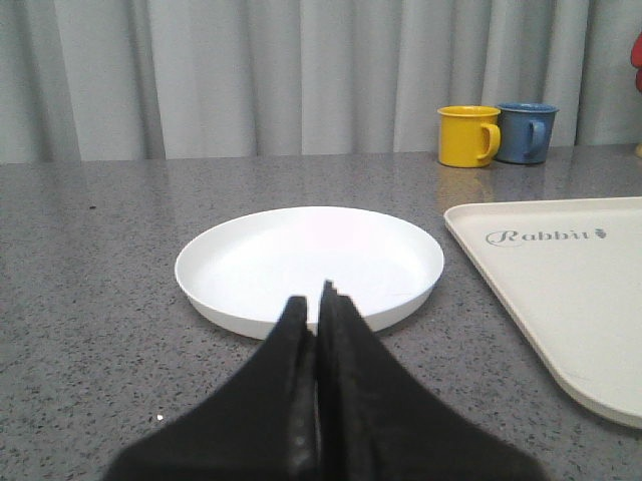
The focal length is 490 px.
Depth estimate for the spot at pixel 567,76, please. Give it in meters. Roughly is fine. 0.69 meters
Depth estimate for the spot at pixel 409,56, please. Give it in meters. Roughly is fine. 0.67 meters
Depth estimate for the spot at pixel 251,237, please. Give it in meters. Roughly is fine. 0.41 meters
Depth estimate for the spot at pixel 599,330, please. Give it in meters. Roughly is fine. 0.28 meters
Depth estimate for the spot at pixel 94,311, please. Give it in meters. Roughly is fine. 0.32 meters
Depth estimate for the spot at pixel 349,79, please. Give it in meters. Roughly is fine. 0.69 meters
